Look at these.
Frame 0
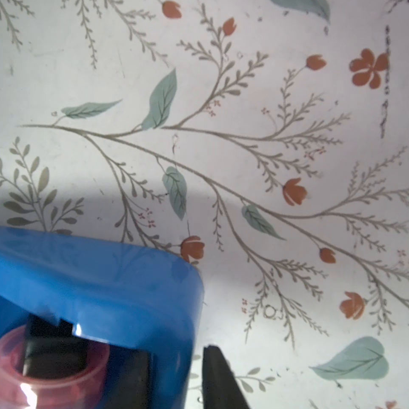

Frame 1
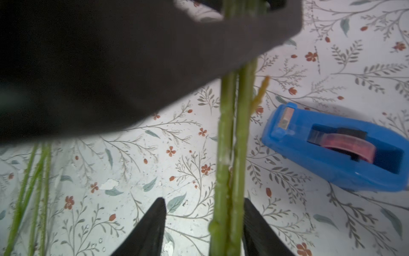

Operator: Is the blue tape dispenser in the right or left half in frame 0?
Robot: left
